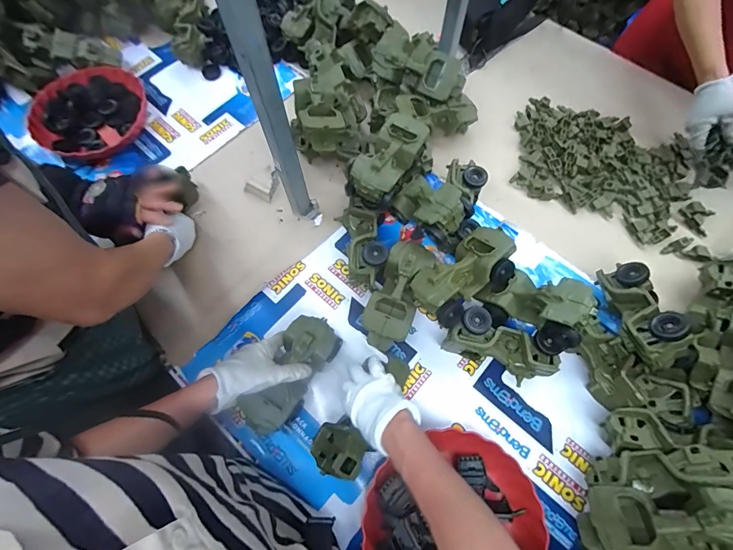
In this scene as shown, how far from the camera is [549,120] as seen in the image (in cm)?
79.5

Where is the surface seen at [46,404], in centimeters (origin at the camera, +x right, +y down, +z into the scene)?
(-40.6, 16.5, 47.0)

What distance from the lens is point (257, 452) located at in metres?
0.579

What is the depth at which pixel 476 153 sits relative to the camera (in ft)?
2.572

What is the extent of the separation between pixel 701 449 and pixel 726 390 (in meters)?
0.102

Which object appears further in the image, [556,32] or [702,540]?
[556,32]

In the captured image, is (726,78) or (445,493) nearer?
(445,493)

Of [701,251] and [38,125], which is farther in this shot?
[38,125]

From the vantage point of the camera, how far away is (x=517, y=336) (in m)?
0.579

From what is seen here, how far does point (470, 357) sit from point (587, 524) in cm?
25.8

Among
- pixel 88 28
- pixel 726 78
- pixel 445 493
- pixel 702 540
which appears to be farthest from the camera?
pixel 88 28

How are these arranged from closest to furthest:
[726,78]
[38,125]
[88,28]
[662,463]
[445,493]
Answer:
[445,493], [662,463], [726,78], [38,125], [88,28]

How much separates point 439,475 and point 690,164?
825mm

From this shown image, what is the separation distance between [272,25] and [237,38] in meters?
0.599

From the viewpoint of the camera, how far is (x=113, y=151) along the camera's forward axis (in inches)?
30.40

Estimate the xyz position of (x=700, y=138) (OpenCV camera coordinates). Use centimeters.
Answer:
(60.0, -24.5, 66.5)

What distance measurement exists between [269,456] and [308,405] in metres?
0.094

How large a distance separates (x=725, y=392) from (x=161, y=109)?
3.797 ft

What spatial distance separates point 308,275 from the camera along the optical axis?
2.260 ft

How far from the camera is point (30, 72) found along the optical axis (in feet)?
2.646

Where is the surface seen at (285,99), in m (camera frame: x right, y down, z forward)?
(-0.187, -0.408, 0.858)

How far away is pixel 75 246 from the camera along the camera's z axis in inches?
14.06

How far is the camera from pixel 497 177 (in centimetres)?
76.4
